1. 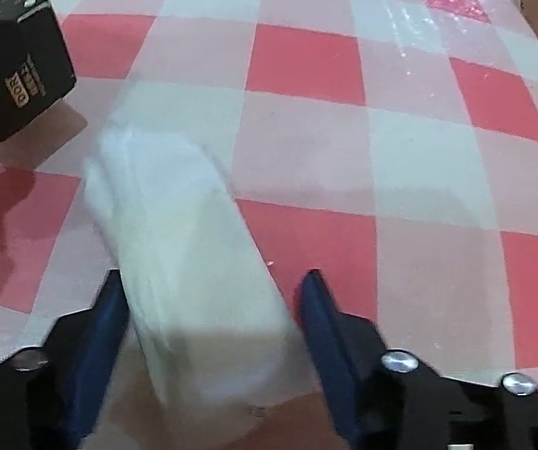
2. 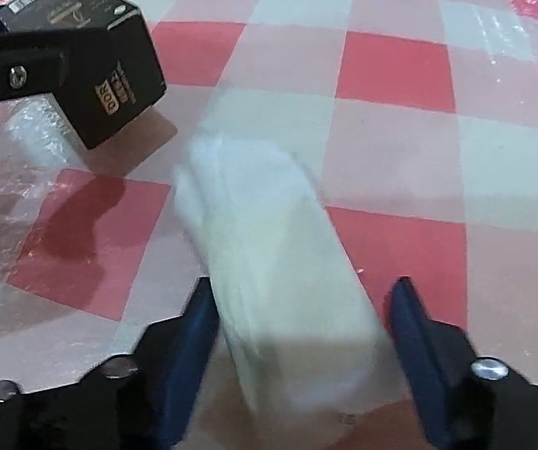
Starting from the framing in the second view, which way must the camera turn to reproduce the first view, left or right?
right

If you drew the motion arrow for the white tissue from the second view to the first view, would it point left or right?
left

